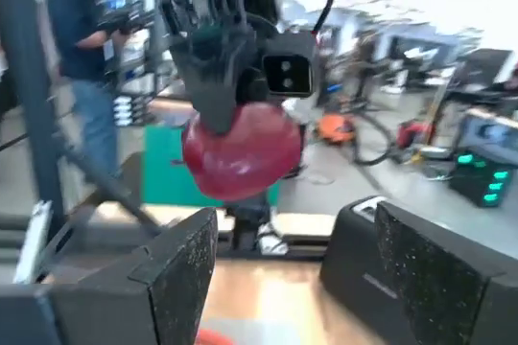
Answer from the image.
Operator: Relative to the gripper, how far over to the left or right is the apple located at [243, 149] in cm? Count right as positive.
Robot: -2.3
